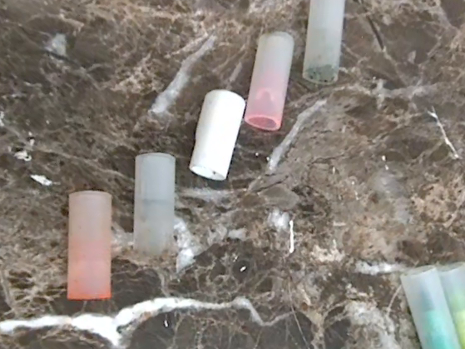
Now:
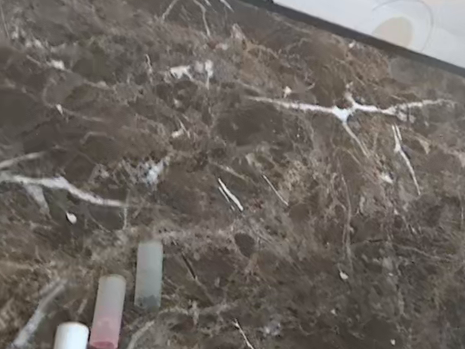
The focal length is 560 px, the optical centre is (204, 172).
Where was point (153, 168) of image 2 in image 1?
out of view
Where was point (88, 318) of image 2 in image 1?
[243, 87]
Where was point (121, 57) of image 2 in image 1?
out of view
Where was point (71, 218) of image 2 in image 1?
out of view
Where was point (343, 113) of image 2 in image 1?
out of view
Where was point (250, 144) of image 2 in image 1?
out of view
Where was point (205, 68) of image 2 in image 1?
out of view
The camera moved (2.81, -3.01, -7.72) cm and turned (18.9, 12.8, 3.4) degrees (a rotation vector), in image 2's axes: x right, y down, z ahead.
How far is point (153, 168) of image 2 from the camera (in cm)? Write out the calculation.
In image 1: out of view, so can't triangulate
Estimated depth ≈ 37.9 cm
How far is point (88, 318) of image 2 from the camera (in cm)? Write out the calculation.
In image 1: (243, 87)
Lens distortion: small, but non-square pixels can throw off triangulation
Estimated depth ≈ 31.2 cm
